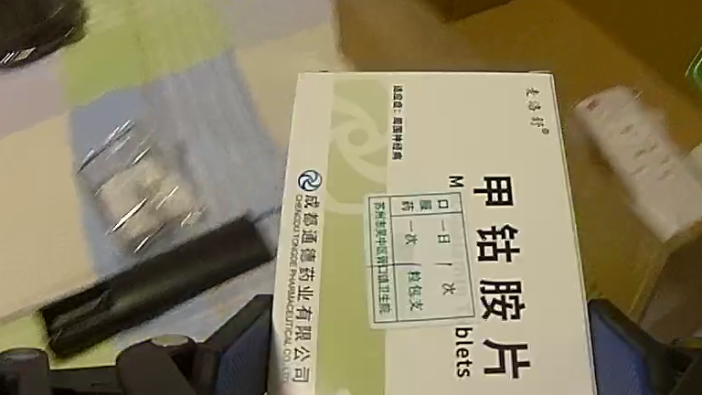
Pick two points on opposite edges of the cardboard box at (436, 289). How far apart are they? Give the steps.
Actual size ≈ 6.7 cm
Endpoints: (275, 284), (584, 295)
Size in pixels = sqrt((584 - 275)^2 + (295 - 284)^2) = 309 px
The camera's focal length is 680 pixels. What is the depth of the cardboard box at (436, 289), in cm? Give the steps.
Depth = focal length * actual size / size in pixels = 680 * 6.7 / 309 = 14.7 cm
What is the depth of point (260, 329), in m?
0.130
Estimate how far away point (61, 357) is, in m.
0.337
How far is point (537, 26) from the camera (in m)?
0.571
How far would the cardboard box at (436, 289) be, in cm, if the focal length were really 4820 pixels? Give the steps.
Depth = focal length * actual size / size in pixels = 4820 * 6.7 / 309 = 104.5 cm
